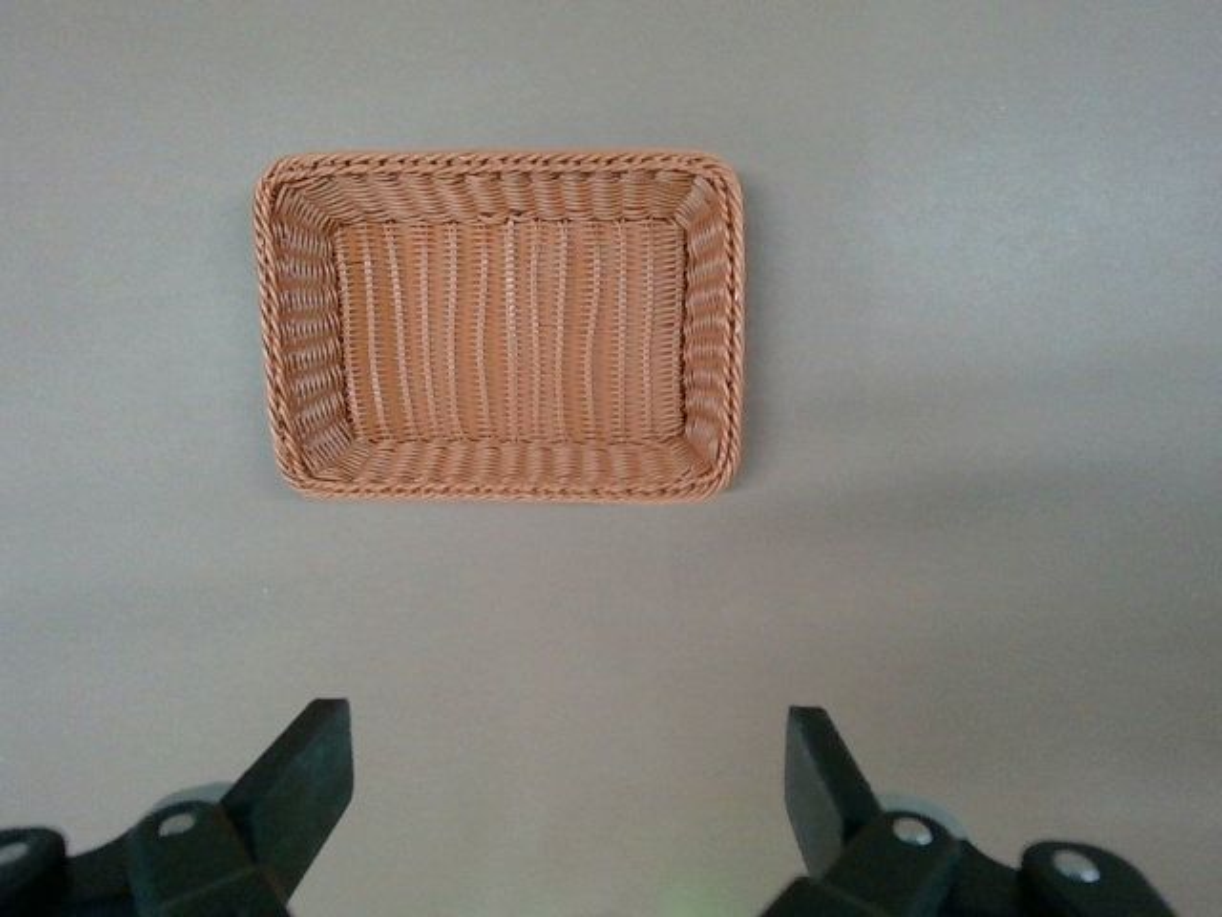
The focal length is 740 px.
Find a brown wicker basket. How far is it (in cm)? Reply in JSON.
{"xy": [289, 287], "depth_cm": 54.1}
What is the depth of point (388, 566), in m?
0.625
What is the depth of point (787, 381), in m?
0.592
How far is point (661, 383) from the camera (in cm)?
58.8
